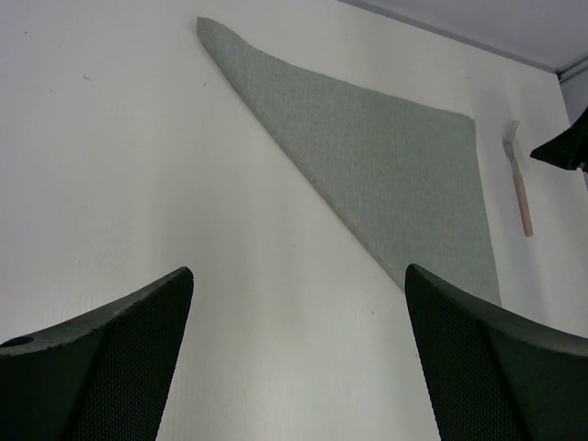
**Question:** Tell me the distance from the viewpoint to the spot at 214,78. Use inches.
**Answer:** About 18.2 in.

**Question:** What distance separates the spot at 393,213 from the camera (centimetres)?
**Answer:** About 51.7 cm.

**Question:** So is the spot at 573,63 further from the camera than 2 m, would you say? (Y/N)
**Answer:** N.

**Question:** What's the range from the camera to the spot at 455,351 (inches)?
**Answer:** About 3.9 in.

